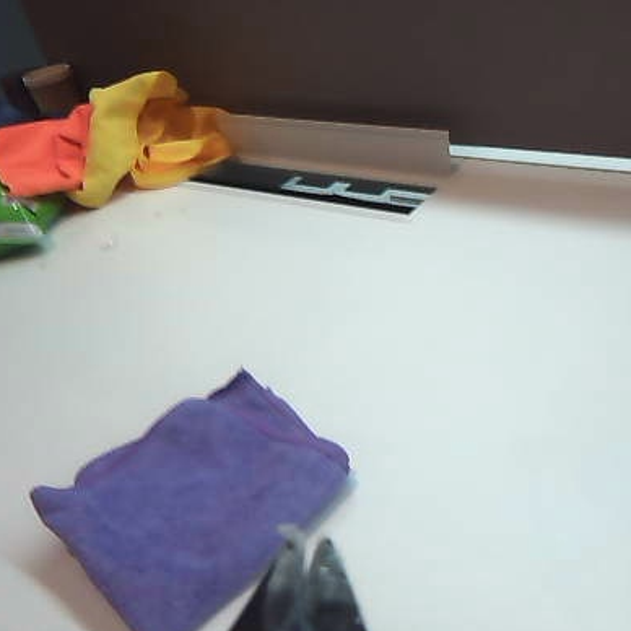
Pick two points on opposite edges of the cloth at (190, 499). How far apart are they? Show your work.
Actual span ≈ 16.6 cm
Edges: (91, 580), (296, 414)
Apparent span = √((296 - 91)² + (580 - 414)²) = 264 px
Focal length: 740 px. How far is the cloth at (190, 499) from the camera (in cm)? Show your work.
Distance from the camera = focal length × actual span / apparent span = 740 × 16.6 / 264 = 46.5 cm
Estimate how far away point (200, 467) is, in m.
0.498
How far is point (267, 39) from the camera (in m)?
0.892
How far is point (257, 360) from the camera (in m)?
0.609
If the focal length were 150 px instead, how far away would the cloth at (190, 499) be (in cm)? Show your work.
Distance from the camera = focal length × actual span / apparent span = 150 × 16.6 / 264 = 9.4 cm
